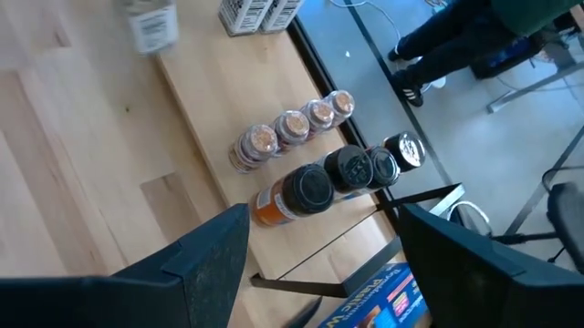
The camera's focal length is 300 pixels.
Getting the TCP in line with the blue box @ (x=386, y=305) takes 10.0 cm right and 23.8 cm down.
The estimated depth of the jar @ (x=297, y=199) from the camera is 24.8 cm.
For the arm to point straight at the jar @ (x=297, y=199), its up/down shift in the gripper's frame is 5.8 cm down.
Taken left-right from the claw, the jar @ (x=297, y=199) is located 1.2 cm left.
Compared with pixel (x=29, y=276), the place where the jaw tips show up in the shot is higher.
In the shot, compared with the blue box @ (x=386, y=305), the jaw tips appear higher.
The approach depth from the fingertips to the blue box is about 18.7 cm.
